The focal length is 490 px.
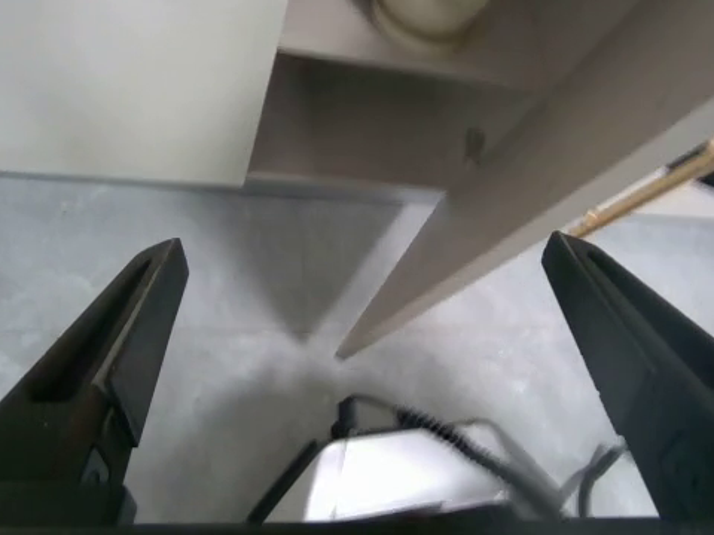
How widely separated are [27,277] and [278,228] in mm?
418

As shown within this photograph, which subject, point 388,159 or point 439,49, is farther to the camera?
point 388,159

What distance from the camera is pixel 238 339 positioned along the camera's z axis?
814 millimetres

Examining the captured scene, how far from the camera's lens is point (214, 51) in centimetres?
52.2

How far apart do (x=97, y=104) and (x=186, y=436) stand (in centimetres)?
49.2

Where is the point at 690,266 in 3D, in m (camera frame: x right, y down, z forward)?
(0.854, -0.001, 1.276)

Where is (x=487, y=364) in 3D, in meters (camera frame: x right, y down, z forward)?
(0.255, 0.193, 0.968)

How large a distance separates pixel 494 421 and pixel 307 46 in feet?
2.421

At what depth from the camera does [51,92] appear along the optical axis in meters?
0.540

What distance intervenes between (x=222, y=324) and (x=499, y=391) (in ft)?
1.789

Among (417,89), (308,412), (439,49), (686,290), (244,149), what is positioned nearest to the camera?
(439,49)

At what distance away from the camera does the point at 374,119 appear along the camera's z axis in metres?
0.884

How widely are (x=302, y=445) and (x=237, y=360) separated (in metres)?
0.177

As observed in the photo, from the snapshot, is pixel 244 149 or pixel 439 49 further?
pixel 244 149

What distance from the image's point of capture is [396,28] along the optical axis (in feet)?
1.888

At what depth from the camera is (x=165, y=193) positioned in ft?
2.773

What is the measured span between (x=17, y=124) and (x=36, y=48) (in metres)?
0.141

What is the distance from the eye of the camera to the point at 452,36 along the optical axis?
58.8 cm

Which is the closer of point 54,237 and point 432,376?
point 54,237

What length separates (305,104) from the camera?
840mm

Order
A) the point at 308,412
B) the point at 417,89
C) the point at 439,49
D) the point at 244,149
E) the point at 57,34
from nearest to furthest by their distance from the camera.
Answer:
the point at 57,34
the point at 439,49
the point at 244,149
the point at 308,412
the point at 417,89

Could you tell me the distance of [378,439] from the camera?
590 mm

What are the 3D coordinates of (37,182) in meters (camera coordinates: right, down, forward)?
(-0.529, -0.142, 0.771)
